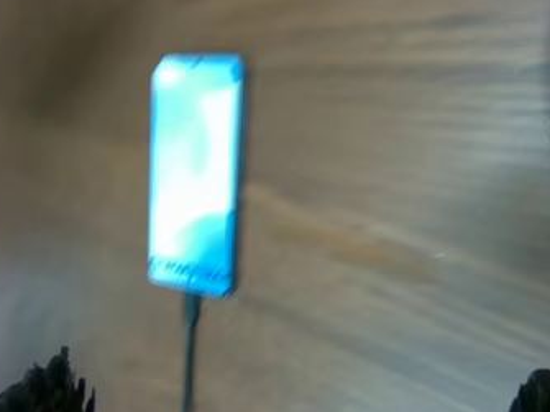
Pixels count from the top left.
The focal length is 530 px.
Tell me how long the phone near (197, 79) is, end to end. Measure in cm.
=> 16.5 cm
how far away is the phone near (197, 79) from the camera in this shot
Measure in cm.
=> 35.4 cm
